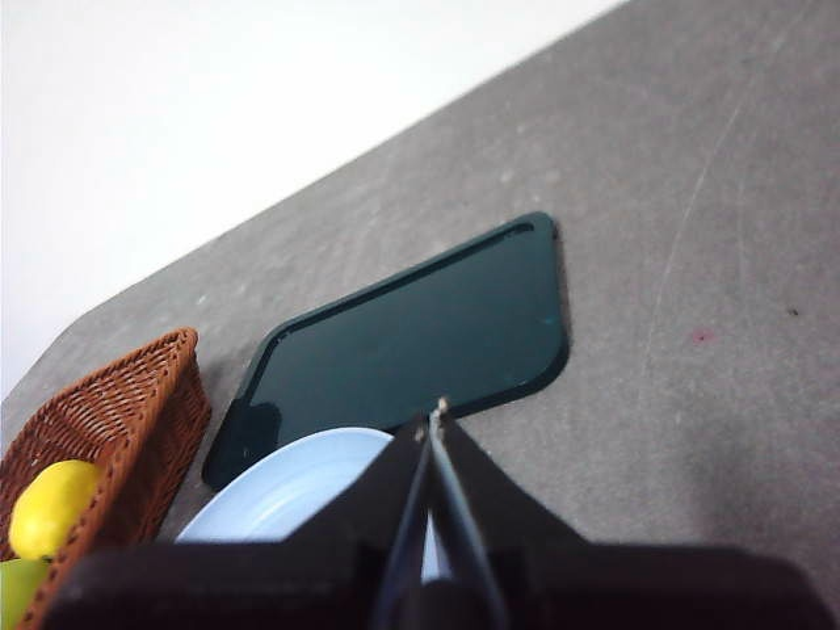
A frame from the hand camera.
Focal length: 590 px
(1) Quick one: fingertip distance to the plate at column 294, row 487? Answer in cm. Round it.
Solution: 23 cm
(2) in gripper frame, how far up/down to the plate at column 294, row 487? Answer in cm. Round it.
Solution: 14 cm down
